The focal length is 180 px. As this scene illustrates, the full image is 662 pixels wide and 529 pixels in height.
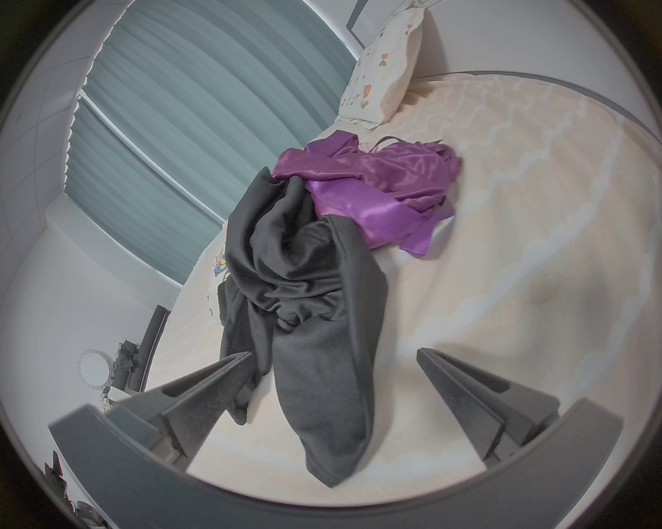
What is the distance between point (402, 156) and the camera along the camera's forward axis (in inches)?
6.55

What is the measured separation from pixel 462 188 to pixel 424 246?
8.9 centimetres

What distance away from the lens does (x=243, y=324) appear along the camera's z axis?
178 millimetres

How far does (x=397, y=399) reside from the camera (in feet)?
0.30

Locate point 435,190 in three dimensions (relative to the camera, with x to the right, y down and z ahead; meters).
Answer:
(0.090, -0.063, 0.132)

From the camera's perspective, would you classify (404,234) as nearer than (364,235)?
Yes

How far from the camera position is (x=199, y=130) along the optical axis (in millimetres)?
1005

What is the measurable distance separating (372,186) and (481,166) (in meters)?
0.12

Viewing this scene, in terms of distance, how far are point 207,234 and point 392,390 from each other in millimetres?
2192

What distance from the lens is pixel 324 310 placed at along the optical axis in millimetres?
166

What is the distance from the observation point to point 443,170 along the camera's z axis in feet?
0.45

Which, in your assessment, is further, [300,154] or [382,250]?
[300,154]

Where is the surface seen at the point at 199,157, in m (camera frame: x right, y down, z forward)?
(-1.116, -0.913, 1.164)

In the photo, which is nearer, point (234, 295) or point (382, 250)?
point (382, 250)

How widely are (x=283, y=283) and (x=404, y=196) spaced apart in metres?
0.14

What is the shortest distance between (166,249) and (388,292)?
271.6 centimetres

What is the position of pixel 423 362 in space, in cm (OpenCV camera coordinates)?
(4.9, 5.1, 8.1)

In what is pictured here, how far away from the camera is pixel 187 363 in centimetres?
35.2

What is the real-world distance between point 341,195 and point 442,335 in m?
0.15

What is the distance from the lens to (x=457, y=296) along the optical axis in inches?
4.07

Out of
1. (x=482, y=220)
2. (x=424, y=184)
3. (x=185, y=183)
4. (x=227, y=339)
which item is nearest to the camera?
(x=482, y=220)

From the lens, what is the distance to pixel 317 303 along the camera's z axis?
17.0 cm

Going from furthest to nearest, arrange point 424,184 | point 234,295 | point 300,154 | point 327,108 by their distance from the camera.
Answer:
1. point 327,108
2. point 300,154
3. point 234,295
4. point 424,184
